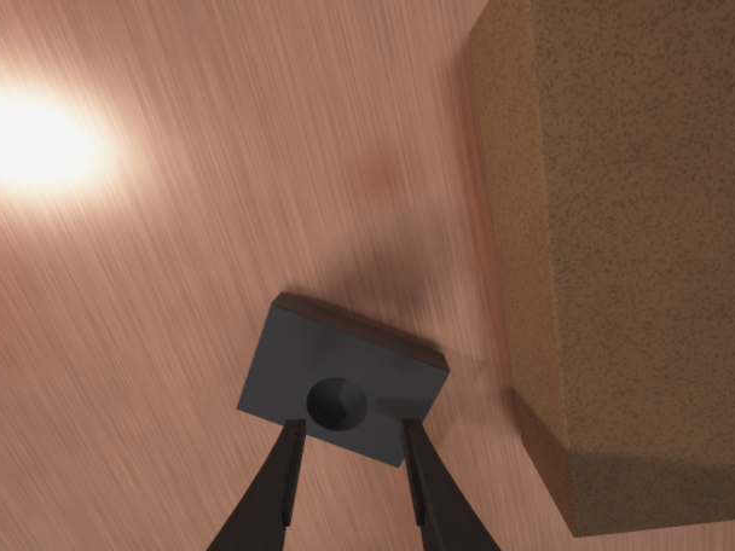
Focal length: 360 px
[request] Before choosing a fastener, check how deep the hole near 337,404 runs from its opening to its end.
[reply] 1 cm
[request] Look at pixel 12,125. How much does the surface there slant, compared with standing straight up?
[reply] 90°
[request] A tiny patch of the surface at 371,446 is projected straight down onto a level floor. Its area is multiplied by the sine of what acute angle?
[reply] 90°
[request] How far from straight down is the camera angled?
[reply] 15°
